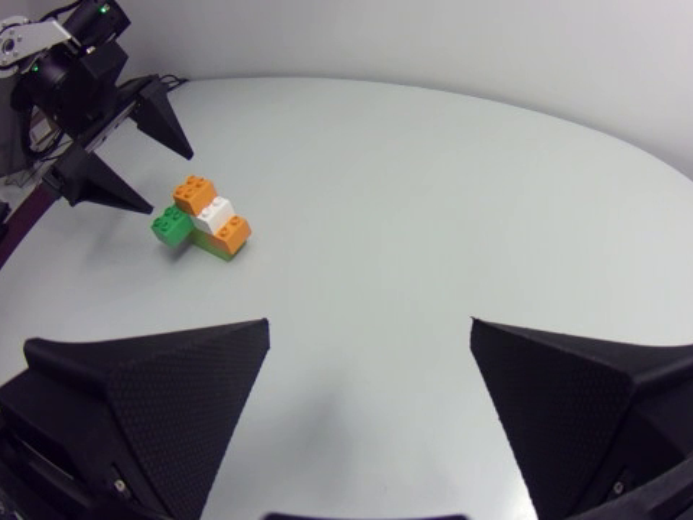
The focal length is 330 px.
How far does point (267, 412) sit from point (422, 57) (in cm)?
61.0

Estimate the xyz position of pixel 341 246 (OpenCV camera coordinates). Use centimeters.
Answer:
(-0.5, -1.3, 31.5)

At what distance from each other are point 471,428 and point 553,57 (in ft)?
1.859

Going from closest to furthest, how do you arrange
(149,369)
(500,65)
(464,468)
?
(149,369) → (464,468) → (500,65)

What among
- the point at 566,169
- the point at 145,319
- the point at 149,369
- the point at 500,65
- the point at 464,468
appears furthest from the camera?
the point at 500,65

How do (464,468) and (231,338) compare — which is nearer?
(231,338)

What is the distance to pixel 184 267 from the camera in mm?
321

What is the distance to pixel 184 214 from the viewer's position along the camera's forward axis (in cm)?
28.9

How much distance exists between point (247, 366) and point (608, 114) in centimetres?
65.8

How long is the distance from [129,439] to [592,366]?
8.7cm

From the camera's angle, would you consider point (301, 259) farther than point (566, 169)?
No

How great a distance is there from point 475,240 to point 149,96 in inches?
13.60

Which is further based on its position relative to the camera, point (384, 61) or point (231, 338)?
point (384, 61)

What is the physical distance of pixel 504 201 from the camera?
0.331m

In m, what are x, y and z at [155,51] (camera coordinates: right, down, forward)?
(-0.655, -0.670, 0.788)

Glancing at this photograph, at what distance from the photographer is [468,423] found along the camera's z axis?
19.7 cm

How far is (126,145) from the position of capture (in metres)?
0.585

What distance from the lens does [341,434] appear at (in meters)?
0.205

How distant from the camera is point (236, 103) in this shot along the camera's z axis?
608mm

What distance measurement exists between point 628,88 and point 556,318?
47.4cm

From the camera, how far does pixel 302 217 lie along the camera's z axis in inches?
13.70

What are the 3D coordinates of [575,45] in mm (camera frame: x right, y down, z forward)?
(372, -353, 356)

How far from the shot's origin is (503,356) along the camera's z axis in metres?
0.085
